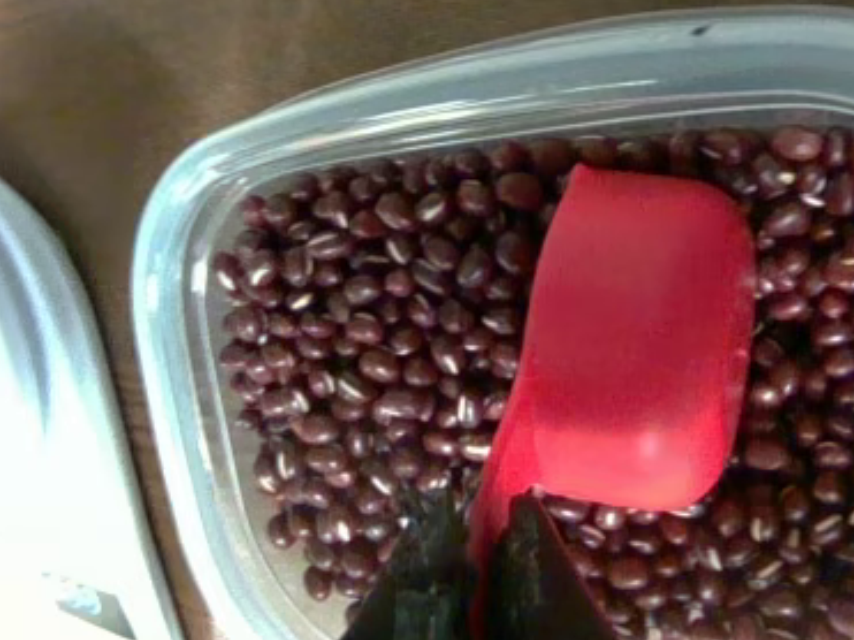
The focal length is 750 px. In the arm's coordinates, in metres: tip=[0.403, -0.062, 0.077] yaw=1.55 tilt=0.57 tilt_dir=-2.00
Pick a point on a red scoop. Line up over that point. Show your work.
Red scoop: at (618, 431)
Spot straight below the gripper: (691, 342)
Offset right in the image: about 0.011 m (measured in the arm's xy plane; from this camera angle, the point appears left of the landing spot)
Offset up in the image: about 0.009 m (measured in the arm's xy plane; from this camera angle, the point appears below the landing spot)
Image right, in the arm's axes = (cos(yaw), sin(yaw)) = (cos(1.55), sin(1.55)) = (0.021, 1.000)
Image up, in the arm's axes = (-sin(yaw), cos(yaw)) = (-1.000, 0.021)
Move = offset right * image right + offset up * image up = 0.011 * (0.021, 1.000) + 0.009 * (-1.000, 0.021) = (-0.009, 0.011) m
New position = tip + move = (0.403, -0.062) + (-0.009, 0.011) = (0.394, -0.051) m
Length of the move = sqrt((-0.009)^2 + 0.011^2) = 0.014 m
Lined up before moving (within 0.02 m)? 0.014 < 0.02, so yes
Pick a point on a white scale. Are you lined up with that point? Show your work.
White scale: at (37, 500)
Spot straight below the gripper: (691, 342)
Offset right in the image: about -0.254 m
Offset up in the image: about -0.106 m
Image right, in the arm's axes = (cos(yaw), sin(yaw)) = (cos(1.55), sin(1.55)) = (0.021, 1.000)
Image up, in the arm's axes = (-sin(yaw), cos(yaw)) = (-1.000, 0.021)
Move = offset right * image right + offset up * image up = -0.254 * (0.021, 1.000) + (-0.106) * (-1.000, 0.021) = (0.101, -0.256) m
New position = tip + move = (0.403, -0.062) + (0.101, -0.256) = (0.504, -0.318) m
Length of the move = sqrt(0.101^2 + (-0.256)^2) = 0.275 m
Lined up (within 0.02 m)? 0.275 >= 0.02, so no
